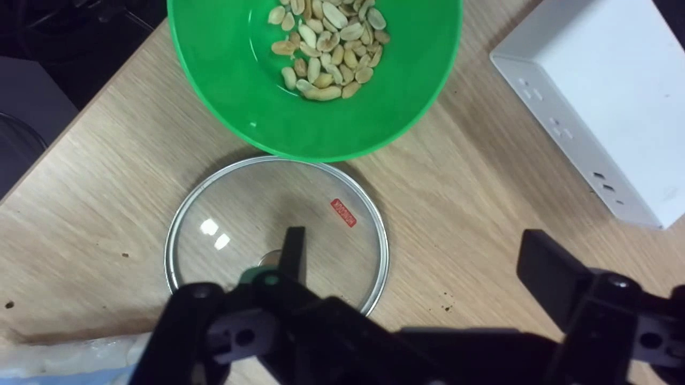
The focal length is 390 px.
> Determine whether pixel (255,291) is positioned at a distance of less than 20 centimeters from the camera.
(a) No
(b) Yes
b
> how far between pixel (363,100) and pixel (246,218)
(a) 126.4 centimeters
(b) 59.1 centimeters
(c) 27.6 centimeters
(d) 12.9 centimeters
d
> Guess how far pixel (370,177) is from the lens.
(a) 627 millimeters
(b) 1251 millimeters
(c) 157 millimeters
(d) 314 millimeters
d
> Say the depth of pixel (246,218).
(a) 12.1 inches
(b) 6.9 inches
a
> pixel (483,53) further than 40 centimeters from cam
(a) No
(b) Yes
a
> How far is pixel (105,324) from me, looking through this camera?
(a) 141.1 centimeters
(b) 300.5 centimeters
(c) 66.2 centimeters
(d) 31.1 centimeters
d
